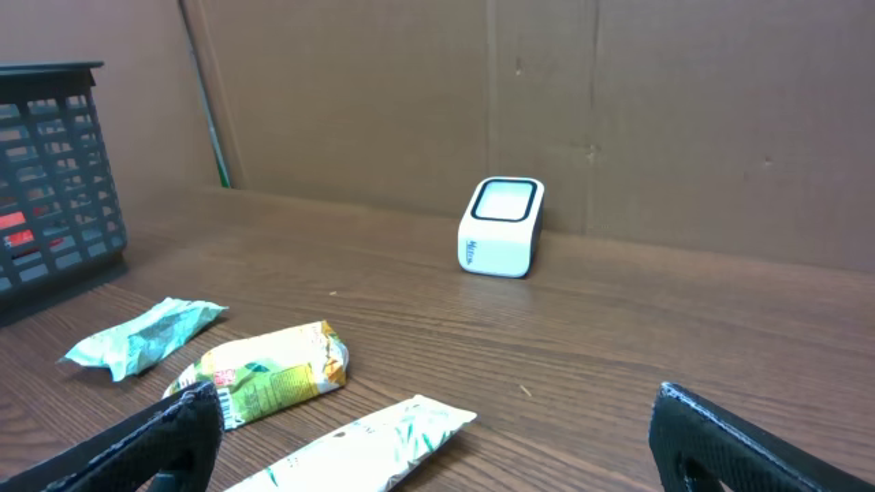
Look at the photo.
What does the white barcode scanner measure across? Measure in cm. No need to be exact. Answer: My estimate is 9 centimeters.
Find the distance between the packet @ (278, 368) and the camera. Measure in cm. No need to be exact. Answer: I'd estimate 35 centimeters.
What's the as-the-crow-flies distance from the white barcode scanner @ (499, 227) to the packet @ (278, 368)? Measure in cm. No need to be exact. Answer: Close to 29 centimeters.
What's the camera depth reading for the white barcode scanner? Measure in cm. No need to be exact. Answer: Around 52 centimeters.
